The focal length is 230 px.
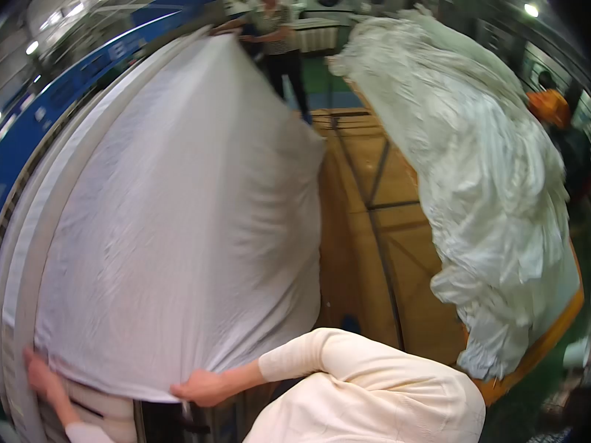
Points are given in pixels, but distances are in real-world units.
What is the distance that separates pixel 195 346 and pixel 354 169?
182.2 centimetres

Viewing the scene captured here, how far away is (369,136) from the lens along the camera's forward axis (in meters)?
2.580

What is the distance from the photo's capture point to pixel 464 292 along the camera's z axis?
0.534m

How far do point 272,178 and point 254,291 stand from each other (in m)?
0.716

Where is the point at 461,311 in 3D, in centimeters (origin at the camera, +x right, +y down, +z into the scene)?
(53.9, 27.8, 54.0)

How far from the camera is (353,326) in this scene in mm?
1228

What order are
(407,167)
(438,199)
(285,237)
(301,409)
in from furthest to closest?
(285,237) > (407,167) > (438,199) > (301,409)

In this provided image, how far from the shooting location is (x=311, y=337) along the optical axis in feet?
1.111

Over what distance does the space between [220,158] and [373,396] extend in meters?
0.956

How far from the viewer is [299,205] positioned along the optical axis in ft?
5.126

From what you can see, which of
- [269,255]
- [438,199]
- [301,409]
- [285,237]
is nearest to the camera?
[301,409]

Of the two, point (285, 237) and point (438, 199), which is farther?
point (285, 237)

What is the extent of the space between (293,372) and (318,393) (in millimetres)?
105

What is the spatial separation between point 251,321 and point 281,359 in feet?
1.484

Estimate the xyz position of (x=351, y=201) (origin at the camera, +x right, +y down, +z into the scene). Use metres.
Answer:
(0.427, -0.151, 1.692)

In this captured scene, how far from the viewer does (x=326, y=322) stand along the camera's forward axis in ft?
4.207

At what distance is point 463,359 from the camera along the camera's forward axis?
479 millimetres

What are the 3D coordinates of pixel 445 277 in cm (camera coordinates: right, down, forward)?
(50.5, 17.8, 62.1)

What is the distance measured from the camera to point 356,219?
157.6cm

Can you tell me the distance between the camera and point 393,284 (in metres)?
1.430

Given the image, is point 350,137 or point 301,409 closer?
point 301,409

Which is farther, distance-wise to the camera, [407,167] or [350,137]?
[350,137]

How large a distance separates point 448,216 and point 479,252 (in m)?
0.167
